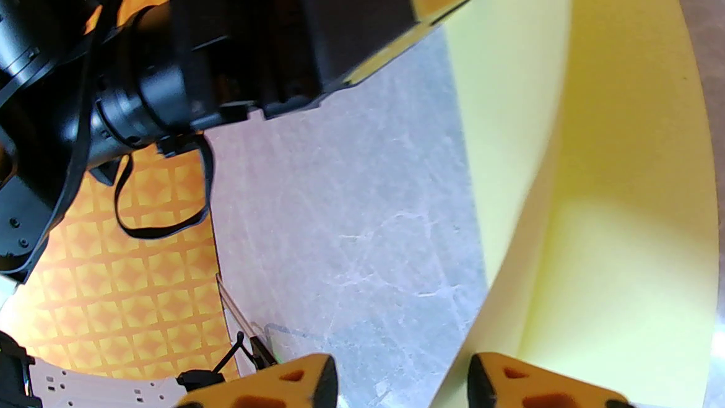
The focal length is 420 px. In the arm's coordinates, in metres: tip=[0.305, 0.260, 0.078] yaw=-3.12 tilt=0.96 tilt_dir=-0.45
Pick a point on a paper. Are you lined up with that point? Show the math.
Paper: at (623, 306)
Where the gripper would land, going straight down: (566, 273)
Gap right in the image ≈ 0.025 m
Gap up in the image ≈ -0.007 m
Image right, in the arm's axes = (cos(yaw), sin(yaw)) = (cos(-3.12), sin(-3.12)) = (-1.000, -0.022)
Image up, in the arm's axes = (-sin(yaw), cos(yaw)) = (0.022, -1.000)
Move = gap right × image right + gap up × image up = 0.025 × (-1.000, -0.022) + (-0.007) × (0.022, -1.000) = (-0.025, 0.006) m
Target = tip + move = (0.305, 0.260) + (-0.025, 0.006) = (0.280, 0.266) m
Distance to move = √((-0.025)² + 0.006²) = 0.026 m
Lined up (within 0.02 m)? 0.026 ≥ 0.02, so no
